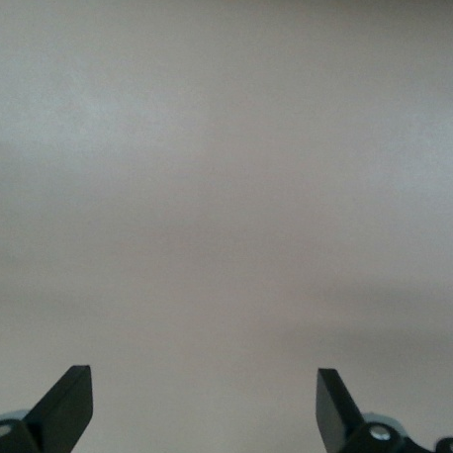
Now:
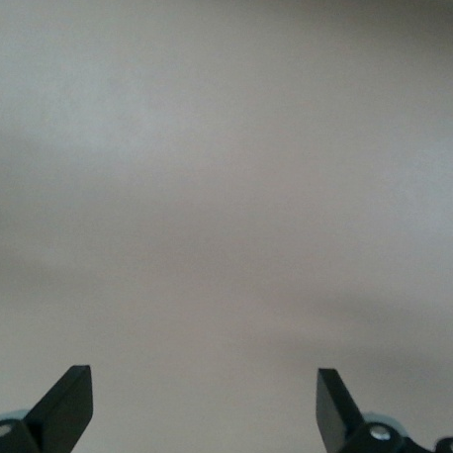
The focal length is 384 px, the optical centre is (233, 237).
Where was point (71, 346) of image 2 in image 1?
[46, 334]
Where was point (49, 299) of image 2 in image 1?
[20, 291]
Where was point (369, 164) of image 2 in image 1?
[307, 131]
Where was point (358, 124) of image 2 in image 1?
[292, 94]
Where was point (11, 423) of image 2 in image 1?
on the gripper
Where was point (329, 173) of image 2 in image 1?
[270, 144]
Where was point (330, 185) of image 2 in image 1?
[272, 155]
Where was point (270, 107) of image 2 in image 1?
[207, 86]
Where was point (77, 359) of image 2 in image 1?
[53, 346]
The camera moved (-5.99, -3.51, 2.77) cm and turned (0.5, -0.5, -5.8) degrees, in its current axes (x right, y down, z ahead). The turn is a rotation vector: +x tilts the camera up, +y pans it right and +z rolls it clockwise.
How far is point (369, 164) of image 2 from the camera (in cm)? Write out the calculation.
In image 1: (307, 131)
Lens distortion: small
Corrected for the turn = (307, 131) rotated by (-0.5, 0.5, 5.8) degrees = (320, 143)
Parallax in x = 320 - 369 = -49 px
Pixels from centre = 320 - 233 = 87 px
Depth = (focal length × move right - pixels from centre × move ahead) / parallax = (384 × (-5.99) - 87 × 2.77) / (-49) = (-2300.16 - 240.99) / (-49) = -2541.15 / (-49) = 51.9 cm
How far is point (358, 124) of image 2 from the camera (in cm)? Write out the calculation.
In image 1: (292, 94)
Lens distortion: small
Corrected for the turn = (292, 94) rotated by (-0.5, 0.5, 5.8) degrees = (309, 104)
Parallax in x = 309 - 358 = -49 px
Pixels from centre = 309 - 233 = 76 px
Depth = (focal length × move right - pixels from centre × move ahead) / parallax = (384 × (-5.99) - 76 × 2.77) / (-49) = (-2300.16 - 210.52) / (-49) = -2510.68 / (-49) = 51.2 cm
